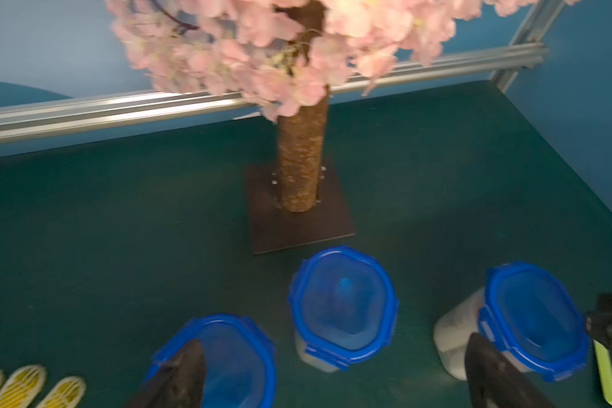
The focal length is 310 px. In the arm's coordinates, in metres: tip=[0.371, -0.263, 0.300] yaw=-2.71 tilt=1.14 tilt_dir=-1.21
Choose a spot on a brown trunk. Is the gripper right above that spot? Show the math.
Brown trunk: at (300, 130)
Spot straight below the gripper: (291, 403)
Gap right in the image ≈ -0.015 m, ignoring height (the point only appears right of the landing spot because of the viewpoint)
Gap up in the image ≈ 0.205 m
Image right, in the arm's axes = (cos(yaw), sin(yaw)) = (cos(-2.71), sin(-2.71)) = (-0.908, -0.418)
Image up, in the arm's axes = (-sin(yaw), cos(yaw)) = (0.418, -0.908)
Move = gap right * image right + gap up * image up = -0.015 * (-0.908, -0.418) + 0.205 * (0.418, -0.908) = (0.099, -0.180) m
Target = tip + move = (0.371, -0.263) + (0.099, -0.180) = (0.470, -0.443) m
Length of the move = sqrt(0.099^2 + (-0.180)^2) = 0.205 m
Lined up (within 0.02 m)? 0.205 >= 0.02, so no
